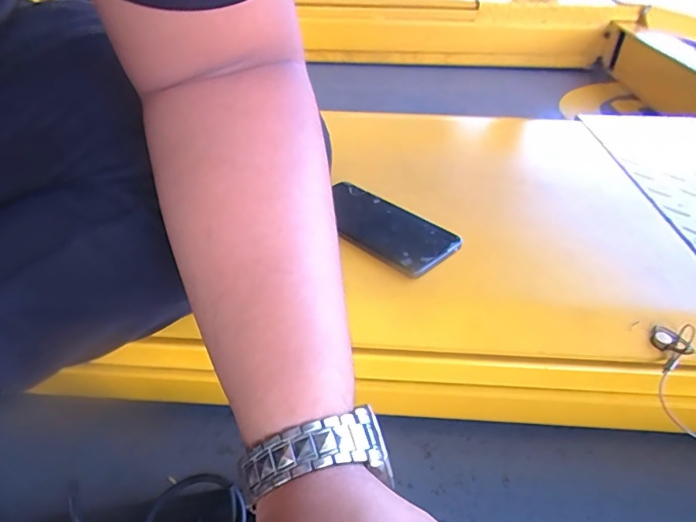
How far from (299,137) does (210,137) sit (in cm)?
4.7

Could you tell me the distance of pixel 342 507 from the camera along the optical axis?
0.544 feet

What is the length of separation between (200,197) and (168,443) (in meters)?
0.365

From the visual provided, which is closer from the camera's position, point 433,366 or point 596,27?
point 433,366

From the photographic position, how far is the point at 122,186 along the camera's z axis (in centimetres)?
30.1

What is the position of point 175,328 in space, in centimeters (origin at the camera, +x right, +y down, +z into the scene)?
(-13.8, 5.4, 38.0)

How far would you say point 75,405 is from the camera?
20.16 inches

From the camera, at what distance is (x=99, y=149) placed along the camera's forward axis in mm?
308

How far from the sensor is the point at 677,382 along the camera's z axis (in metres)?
0.369

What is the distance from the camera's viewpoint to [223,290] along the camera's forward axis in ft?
0.722

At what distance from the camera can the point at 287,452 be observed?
0.187 m

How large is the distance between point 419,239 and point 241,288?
0.263 metres

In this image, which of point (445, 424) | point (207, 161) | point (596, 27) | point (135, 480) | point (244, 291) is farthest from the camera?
point (596, 27)

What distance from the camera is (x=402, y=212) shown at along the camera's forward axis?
0.484 m

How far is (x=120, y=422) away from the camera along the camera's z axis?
0.514 metres

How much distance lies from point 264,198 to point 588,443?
17.95 inches

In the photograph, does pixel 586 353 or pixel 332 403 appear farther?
pixel 586 353

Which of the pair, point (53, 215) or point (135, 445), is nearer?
point (53, 215)

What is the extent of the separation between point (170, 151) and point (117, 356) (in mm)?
225

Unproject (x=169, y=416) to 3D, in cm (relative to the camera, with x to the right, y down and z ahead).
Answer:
(-20.0, 17.4, 52.8)

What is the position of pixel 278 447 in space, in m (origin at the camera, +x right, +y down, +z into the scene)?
(-0.028, 0.074, 0.188)

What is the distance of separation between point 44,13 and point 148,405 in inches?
15.42

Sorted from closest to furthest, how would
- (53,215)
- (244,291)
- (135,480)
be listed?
(244,291)
(53,215)
(135,480)
